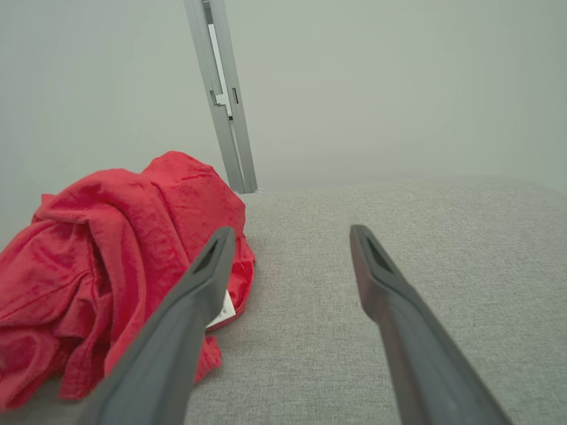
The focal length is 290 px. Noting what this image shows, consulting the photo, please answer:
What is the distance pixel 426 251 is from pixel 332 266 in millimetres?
95

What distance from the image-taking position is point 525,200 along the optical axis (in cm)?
36.1

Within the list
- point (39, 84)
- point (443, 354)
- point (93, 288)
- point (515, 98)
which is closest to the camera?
point (443, 354)

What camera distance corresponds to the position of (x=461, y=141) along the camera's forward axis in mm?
683

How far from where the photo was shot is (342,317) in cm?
23.5

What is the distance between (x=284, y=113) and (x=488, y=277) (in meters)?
0.547

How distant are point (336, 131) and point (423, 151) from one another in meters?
0.215

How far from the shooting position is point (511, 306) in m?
0.227

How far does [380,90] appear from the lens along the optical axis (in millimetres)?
643

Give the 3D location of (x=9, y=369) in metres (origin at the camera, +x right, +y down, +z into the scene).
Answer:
(-0.168, 0.097, 0.171)

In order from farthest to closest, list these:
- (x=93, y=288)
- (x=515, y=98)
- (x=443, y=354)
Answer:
(x=515, y=98), (x=93, y=288), (x=443, y=354)

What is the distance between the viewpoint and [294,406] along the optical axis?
0.609ft

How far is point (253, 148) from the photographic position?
28.82 inches

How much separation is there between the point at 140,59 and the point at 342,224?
24.01 inches

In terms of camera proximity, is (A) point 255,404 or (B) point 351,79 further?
(B) point 351,79

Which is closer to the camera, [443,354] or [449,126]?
[443,354]

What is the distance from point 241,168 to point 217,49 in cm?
27.5

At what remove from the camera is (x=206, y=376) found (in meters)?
0.207

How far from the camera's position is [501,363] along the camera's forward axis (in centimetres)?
19.0

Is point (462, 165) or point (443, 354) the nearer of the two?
point (443, 354)

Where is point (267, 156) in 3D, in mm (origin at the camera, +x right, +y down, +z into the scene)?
(-40, -141, 739)

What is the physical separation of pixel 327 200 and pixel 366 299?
0.328 metres

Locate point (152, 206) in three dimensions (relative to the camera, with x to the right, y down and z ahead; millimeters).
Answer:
(-95, -5, 212)
